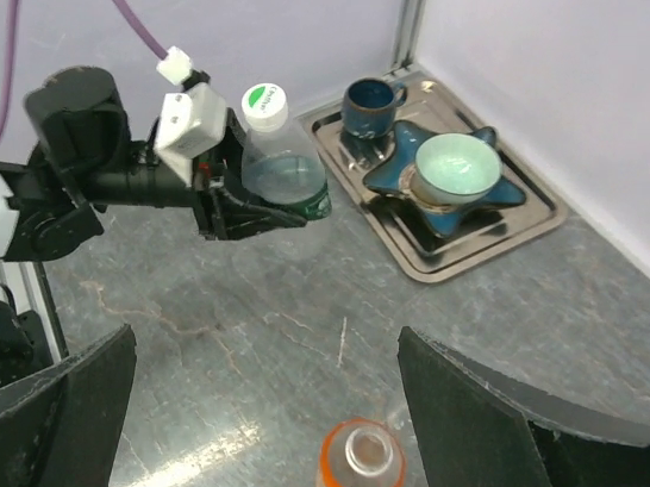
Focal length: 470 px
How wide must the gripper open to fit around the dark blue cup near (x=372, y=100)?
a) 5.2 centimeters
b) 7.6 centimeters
b)
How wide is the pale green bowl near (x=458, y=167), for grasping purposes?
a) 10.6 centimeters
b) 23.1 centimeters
a)
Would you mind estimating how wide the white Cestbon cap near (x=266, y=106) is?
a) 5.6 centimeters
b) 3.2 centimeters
b)
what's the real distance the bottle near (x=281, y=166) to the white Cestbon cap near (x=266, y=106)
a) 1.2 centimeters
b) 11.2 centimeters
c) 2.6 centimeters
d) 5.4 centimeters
d)
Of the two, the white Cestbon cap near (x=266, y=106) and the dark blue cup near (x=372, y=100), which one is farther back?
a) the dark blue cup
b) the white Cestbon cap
a)
